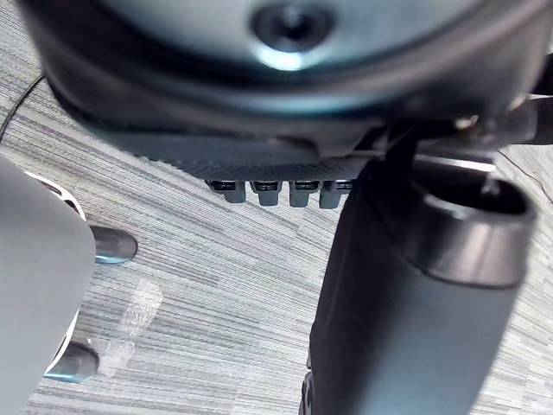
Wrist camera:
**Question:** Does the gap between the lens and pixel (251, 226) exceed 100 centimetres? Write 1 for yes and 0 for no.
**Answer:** 0

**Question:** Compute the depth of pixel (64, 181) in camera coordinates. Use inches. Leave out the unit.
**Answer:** 17.8

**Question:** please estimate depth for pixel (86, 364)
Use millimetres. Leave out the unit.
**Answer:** 456

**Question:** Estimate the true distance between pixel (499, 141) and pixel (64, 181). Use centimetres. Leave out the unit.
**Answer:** 59.3

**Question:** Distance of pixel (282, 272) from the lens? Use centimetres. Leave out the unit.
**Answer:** 62.4

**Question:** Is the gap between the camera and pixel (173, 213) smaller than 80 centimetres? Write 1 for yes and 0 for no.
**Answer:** 1

